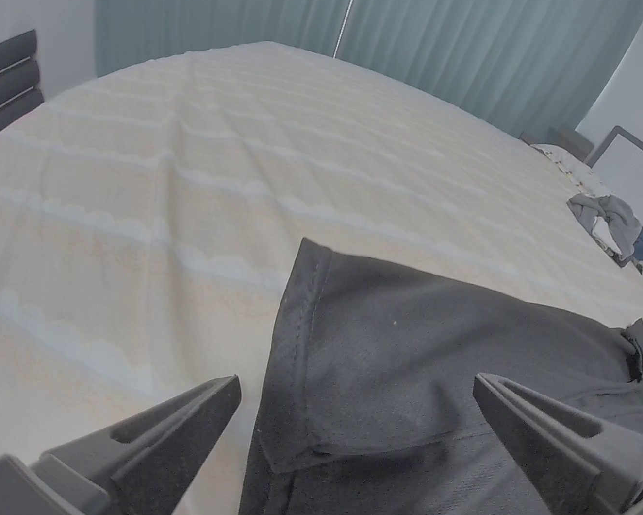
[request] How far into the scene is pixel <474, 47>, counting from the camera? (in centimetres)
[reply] 97 centimetres
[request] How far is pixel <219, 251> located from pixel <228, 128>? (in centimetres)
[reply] 17 centimetres
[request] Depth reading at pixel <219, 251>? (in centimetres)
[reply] 15 centimetres
